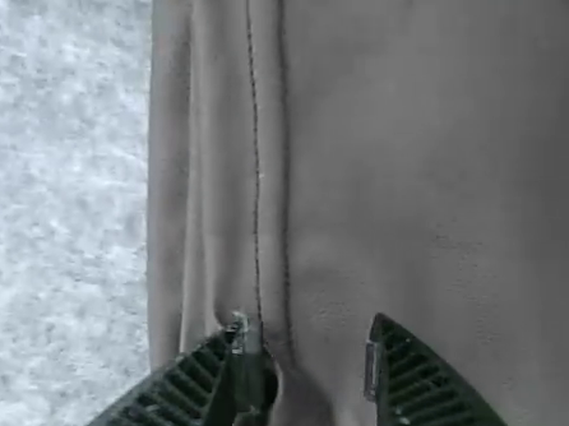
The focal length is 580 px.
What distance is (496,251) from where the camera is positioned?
0.132 m

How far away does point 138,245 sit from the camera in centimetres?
13.5

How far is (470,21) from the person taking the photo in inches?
4.83

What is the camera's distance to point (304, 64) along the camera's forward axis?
0.401ft

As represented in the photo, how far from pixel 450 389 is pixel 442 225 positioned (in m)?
0.040

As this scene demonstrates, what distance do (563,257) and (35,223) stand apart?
0.397 feet

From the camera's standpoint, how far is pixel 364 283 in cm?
12.8

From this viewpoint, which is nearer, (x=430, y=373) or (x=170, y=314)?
(x=430, y=373)

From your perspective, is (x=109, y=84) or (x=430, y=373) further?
(x=109, y=84)

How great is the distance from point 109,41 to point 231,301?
62 mm

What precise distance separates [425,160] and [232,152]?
0.042 meters

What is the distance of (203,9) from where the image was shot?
0.120m

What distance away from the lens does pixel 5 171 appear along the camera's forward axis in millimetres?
131

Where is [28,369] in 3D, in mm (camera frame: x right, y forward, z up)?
(-63, 142, -38)

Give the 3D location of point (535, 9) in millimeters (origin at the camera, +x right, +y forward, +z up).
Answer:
(51, 122, 42)

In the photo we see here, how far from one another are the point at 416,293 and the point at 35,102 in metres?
0.094

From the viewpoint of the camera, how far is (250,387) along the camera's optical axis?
0.386 feet

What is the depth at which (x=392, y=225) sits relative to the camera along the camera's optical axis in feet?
0.415

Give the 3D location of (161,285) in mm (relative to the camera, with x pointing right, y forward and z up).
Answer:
(-29, 136, -17)

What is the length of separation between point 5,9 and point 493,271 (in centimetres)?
12.0
